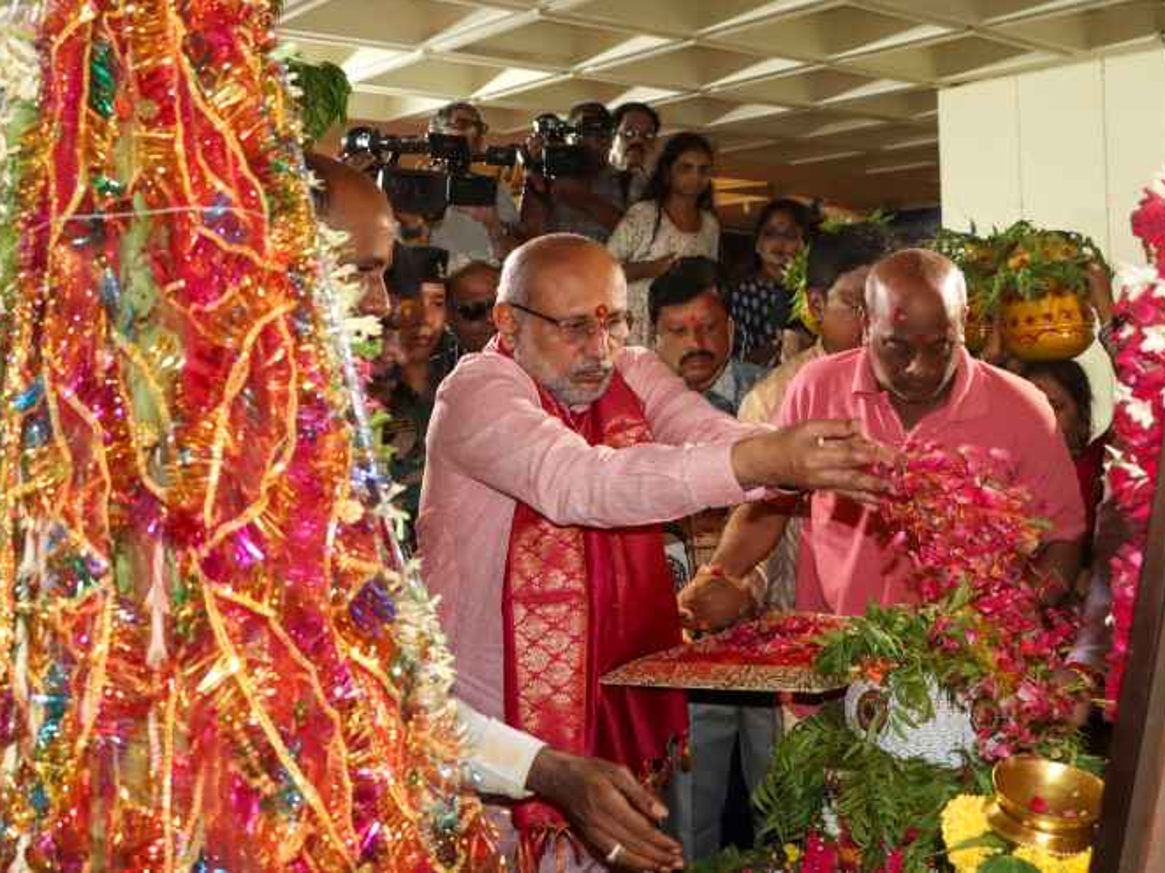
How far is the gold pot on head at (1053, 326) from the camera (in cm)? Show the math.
Endpoints: (999, 326), (1096, 326)
Actual span ≈ 30.9 cm
Span in pixels = 1096 - 999 = 97 px
Focal length ≈ 1360 px
Depth = focal length * actual span / span in pixels = 1360 * 30.9 / 97 = 433.2 cm
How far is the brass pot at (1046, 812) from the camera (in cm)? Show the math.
Endpoints: (992, 805), (1101, 805)
Actual span ≈ 13.5 cm
Span in pixels = 1101 - 992 = 109 px
Depth = focal length * actual span / span in pixels = 1360 * 13.5 / 109 = 168.4 cm
